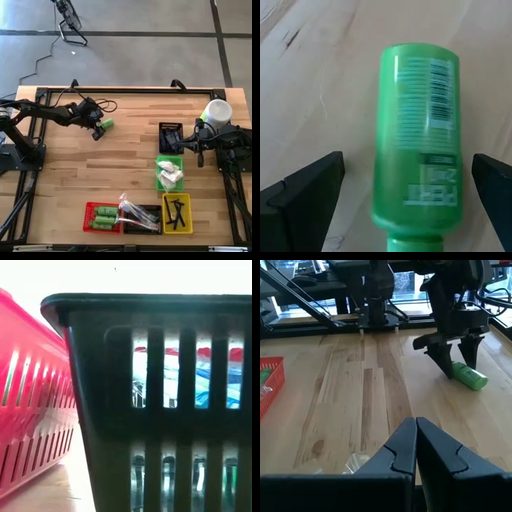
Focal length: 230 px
distance from the bottle near column 469, row 375 to the point at column 398, row 312 (cm) = 40.7
the point at column 265, row 341 / the point at column 377, row 411 distance (cm) = 47.9
the point at column 265, row 341 or the point at column 293, row 414 farther away = point at column 265, row 341
the point at column 377, row 411/the point at column 370, row 468 farther from lens = point at column 377, row 411
sensor-to-bottle near column 469, row 375 distance (cm) = 44.2
the point at column 398, row 312 depth value (cm) = 75.8
the point at column 268, row 378 depth estimate (cm) = 41.7
